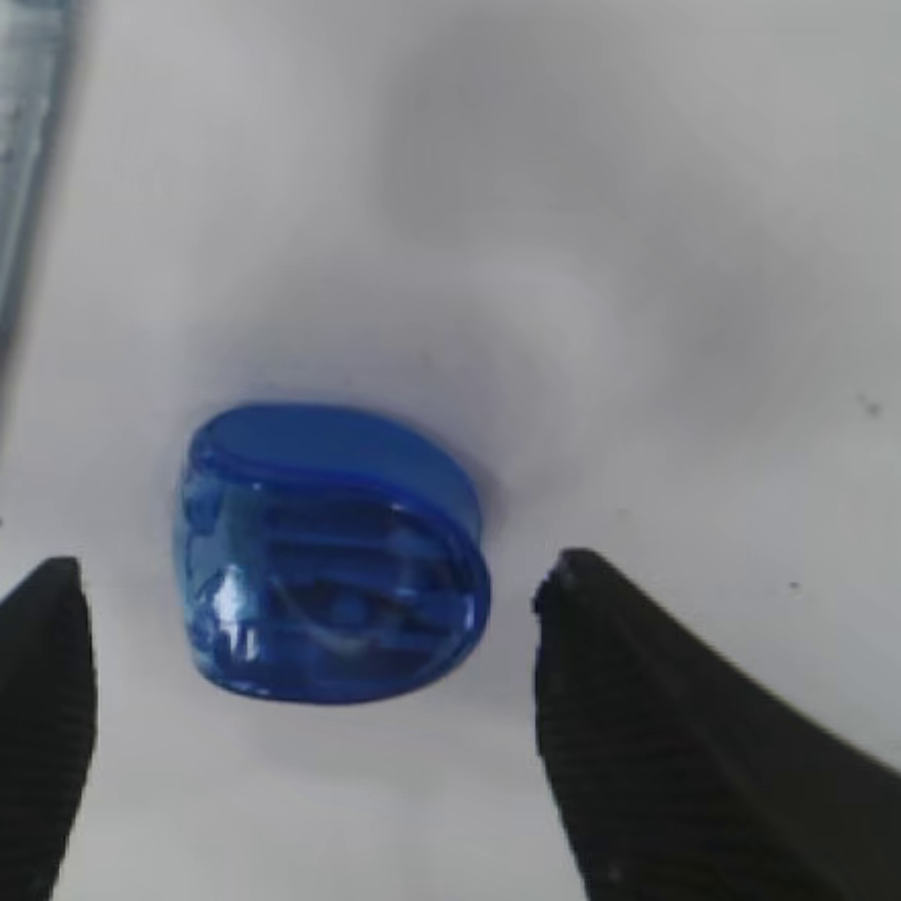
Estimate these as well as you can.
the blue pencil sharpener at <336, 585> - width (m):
0.038
